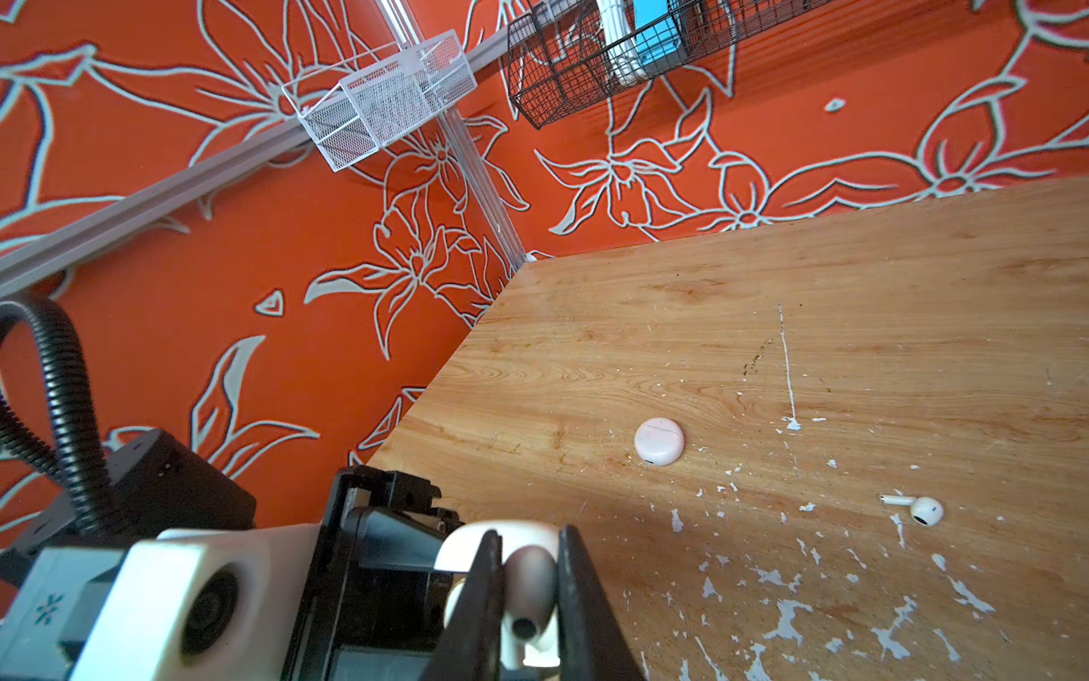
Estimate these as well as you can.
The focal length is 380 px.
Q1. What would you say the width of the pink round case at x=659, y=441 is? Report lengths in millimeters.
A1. 50 millimeters

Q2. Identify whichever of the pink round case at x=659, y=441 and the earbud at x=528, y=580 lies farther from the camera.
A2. The pink round case

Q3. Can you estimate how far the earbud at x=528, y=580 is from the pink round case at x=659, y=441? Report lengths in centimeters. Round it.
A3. 34 centimeters

